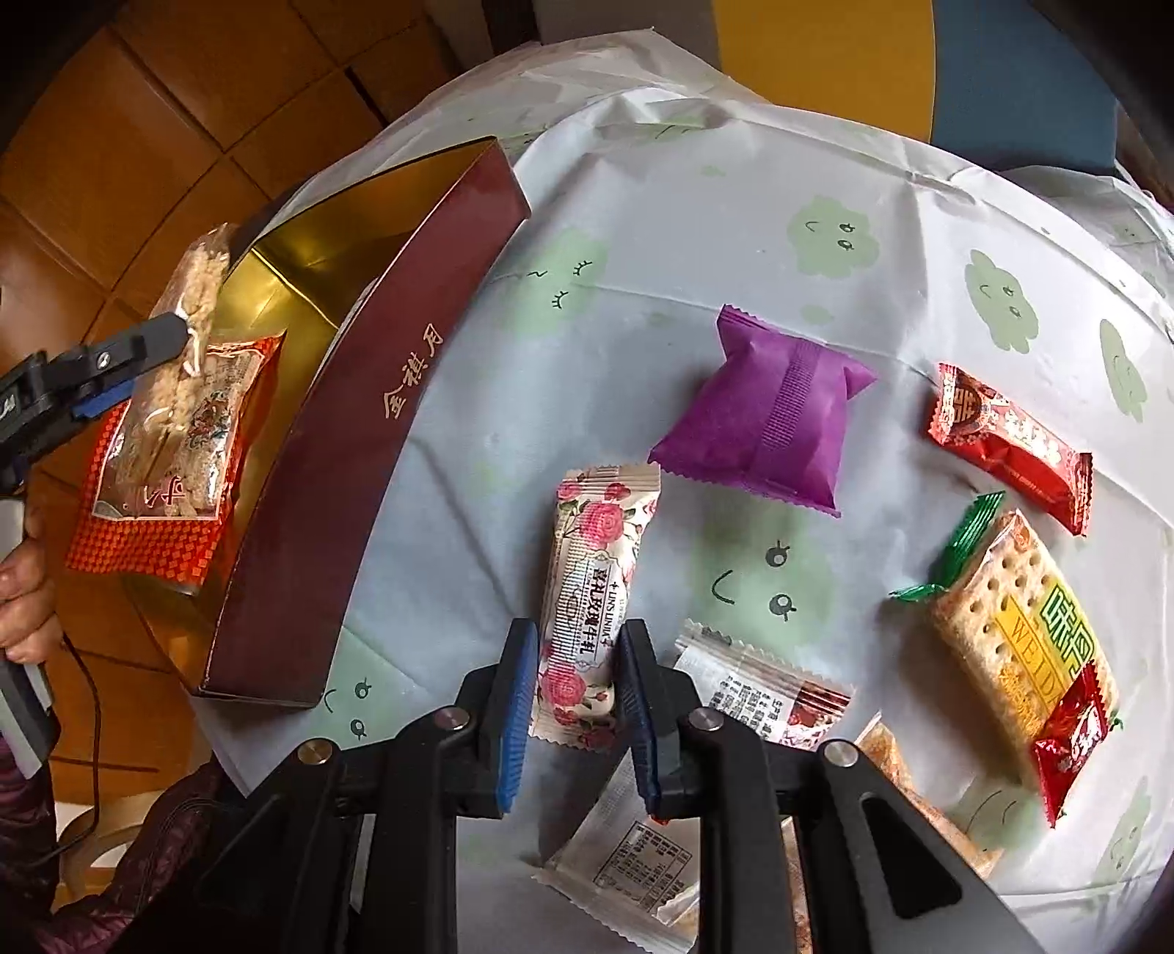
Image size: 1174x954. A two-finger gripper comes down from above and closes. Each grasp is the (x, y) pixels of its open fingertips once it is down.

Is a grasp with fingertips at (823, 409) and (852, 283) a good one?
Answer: No

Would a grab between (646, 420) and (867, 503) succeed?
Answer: Yes

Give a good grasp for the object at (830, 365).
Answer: [[676, 381], [872, 456]]

